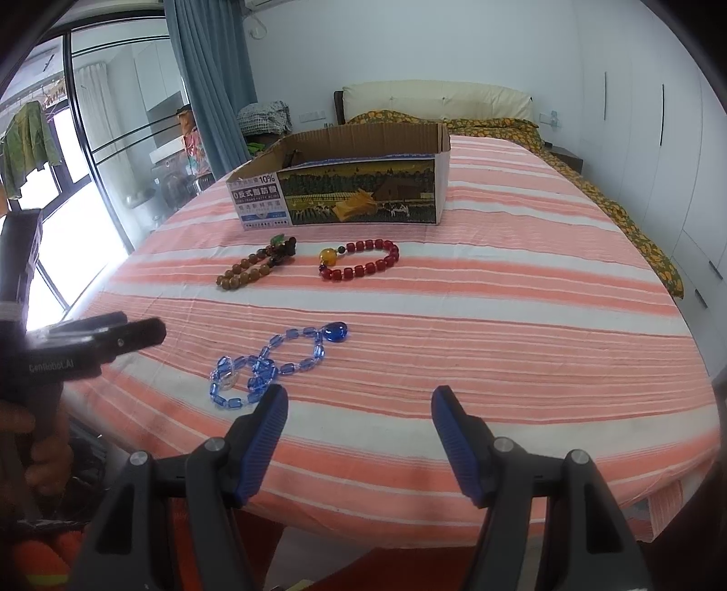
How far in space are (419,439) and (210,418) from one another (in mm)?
142

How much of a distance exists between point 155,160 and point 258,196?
2.906m

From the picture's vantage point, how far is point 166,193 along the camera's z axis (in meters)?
2.108

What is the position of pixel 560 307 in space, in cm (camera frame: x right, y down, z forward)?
(17.4, -0.7, 19.6)

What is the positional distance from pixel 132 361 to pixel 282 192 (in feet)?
0.871

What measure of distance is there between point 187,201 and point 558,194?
9.084 feet

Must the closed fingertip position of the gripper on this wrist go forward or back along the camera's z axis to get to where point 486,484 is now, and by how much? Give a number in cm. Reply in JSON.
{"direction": "back", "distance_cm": 7.3}

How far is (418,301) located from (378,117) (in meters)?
2.188

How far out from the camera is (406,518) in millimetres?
114

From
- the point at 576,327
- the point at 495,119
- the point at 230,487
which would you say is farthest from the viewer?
the point at 495,119

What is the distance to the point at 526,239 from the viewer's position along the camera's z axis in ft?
0.885

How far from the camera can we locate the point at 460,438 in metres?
0.079

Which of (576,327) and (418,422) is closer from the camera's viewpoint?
(418,422)

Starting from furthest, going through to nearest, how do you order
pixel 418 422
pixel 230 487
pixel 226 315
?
pixel 226 315
pixel 418 422
pixel 230 487

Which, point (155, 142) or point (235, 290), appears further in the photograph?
point (155, 142)

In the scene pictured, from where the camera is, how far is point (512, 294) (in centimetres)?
21.4

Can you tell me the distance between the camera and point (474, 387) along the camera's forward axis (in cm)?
16.3

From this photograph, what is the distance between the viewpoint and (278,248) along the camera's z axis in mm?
294

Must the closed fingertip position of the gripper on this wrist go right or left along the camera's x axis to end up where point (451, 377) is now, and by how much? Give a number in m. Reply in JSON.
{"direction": "right", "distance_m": 0.059}

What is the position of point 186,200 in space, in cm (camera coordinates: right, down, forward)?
(-163.0, -107.7, 211.7)

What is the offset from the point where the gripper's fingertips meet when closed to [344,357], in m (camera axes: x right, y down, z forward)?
(-0.011, -0.007, 0.066)

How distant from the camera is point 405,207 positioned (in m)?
0.301

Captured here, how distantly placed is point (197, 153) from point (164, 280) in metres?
1.849

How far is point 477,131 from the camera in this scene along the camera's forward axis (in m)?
1.684

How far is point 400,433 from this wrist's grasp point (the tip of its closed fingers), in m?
0.045

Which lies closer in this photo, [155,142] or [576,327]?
[576,327]

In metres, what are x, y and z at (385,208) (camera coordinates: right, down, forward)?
(0.032, -0.123, 0.308)
